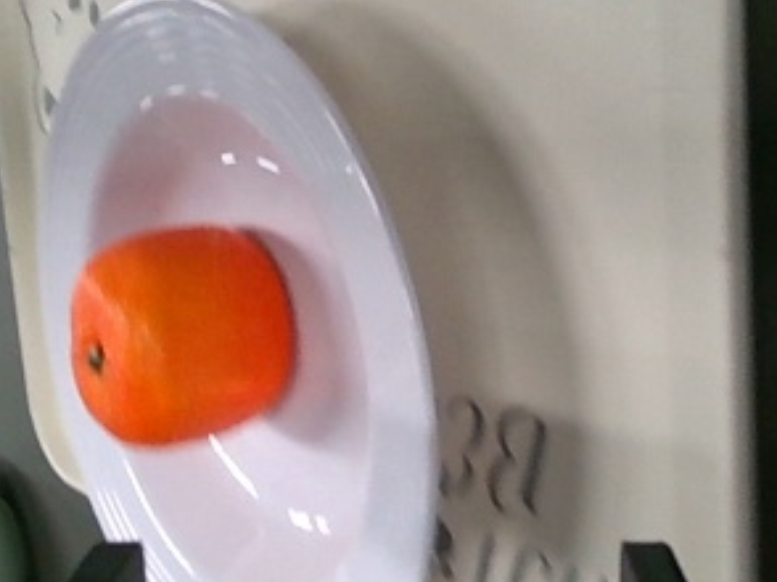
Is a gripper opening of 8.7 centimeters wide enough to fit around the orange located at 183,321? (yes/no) Yes
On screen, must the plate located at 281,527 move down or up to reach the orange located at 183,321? Up
